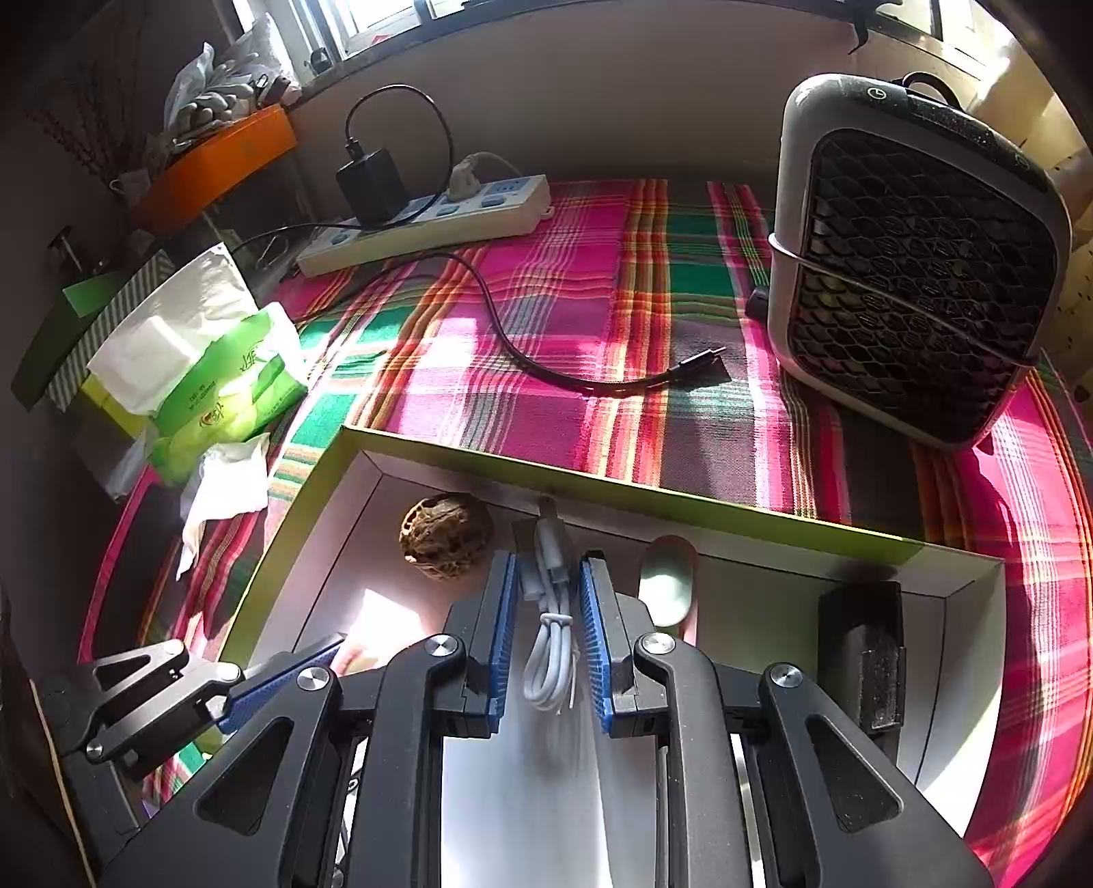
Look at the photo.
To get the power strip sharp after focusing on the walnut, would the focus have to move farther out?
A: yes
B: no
A

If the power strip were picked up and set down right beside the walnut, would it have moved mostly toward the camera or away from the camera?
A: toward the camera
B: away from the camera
A

